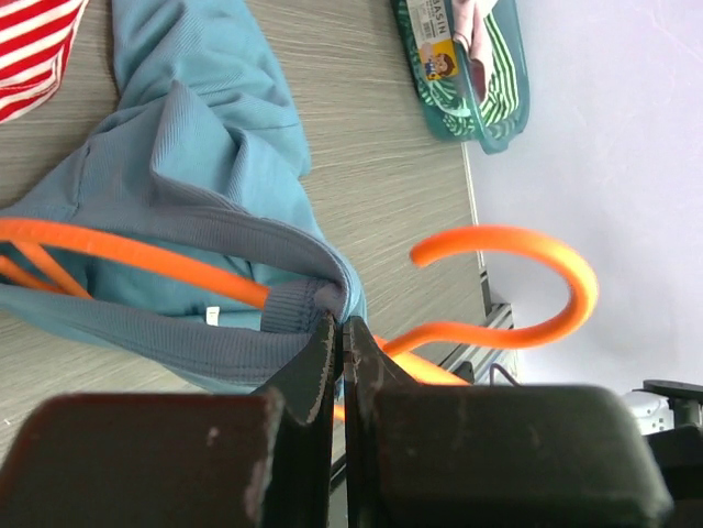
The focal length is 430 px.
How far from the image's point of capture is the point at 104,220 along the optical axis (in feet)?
0.599

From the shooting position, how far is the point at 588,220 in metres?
0.696

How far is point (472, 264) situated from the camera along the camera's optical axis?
694 millimetres

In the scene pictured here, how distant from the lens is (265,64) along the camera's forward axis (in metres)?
0.351

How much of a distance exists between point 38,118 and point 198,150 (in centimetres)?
9.9

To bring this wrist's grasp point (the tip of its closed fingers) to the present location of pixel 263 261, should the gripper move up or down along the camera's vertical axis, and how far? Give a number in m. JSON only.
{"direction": "up", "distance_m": 0.020}

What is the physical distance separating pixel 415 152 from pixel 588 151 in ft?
0.997

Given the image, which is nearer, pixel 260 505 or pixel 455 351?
pixel 260 505

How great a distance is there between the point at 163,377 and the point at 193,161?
15.6 cm

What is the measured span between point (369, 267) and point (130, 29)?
305 mm

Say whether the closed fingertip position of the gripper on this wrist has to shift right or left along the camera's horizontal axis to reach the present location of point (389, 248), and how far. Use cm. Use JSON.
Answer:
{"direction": "right", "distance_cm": 4.7}

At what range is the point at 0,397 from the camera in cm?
22.6

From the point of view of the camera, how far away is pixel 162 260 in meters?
0.156

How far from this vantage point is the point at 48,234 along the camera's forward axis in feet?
0.508

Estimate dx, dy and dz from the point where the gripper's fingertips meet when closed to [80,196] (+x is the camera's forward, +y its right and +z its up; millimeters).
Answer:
(58, -128, 52)

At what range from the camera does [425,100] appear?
1.891 feet

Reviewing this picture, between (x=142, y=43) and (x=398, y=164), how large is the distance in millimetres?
324

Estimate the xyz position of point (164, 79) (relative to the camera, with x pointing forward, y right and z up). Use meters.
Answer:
(0.269, -0.118, 0.117)

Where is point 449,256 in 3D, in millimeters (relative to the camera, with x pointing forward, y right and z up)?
(632, 142, 14)

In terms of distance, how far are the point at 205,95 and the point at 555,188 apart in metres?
0.605

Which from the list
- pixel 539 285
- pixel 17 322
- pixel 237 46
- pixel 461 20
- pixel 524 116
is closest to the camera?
pixel 17 322

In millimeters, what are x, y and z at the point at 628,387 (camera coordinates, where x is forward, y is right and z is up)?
(736, 477, -209)

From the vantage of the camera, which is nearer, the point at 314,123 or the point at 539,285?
the point at 314,123

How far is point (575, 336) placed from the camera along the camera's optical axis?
30.03 inches

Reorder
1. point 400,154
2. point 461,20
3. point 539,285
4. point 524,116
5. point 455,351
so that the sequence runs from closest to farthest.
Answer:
1. point 461,20
2. point 400,154
3. point 455,351
4. point 524,116
5. point 539,285

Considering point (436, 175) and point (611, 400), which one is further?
point (436, 175)

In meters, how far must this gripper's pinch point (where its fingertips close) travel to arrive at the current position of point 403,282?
0.390
